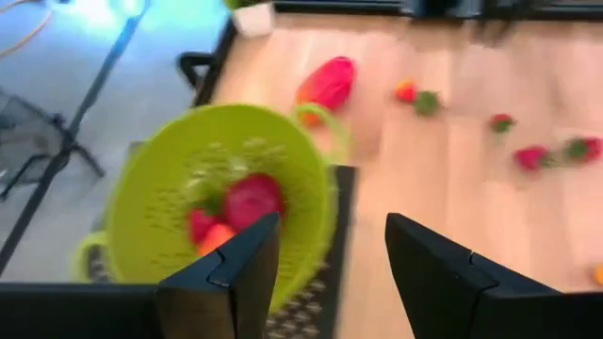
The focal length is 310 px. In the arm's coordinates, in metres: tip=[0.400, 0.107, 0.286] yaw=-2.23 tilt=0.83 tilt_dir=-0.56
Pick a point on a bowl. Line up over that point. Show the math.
Bowl: pixel (217, 203)
Spot straight below the gripper: (338, 280)
Offset right in the picture ≈ -0.095 m
Offset up in the picture ≈ 0.058 m
Picture right, in the arm's axes = (cos(yaw), sin(yaw)) = (cos(-2.23), sin(-2.23)) = (-0.612, -0.790)
Picture up, in the arm's axes = (-sin(yaw), cos(yaw)) = (0.790, -0.612)
Move = offset right * picture right + offset up * picture up = -0.095 * (-0.612, -0.790) + 0.058 * (0.790, -0.612) = (0.104, 0.040) m
Goal = tip + move = (0.400, 0.107) + (0.104, 0.040) = (0.504, 0.147) m
Length of the move = sqrt(0.104^2 + 0.040^2) = 0.111 m
Lined up before moving (within 0.02 m)? 0.111 >= 0.02, so no
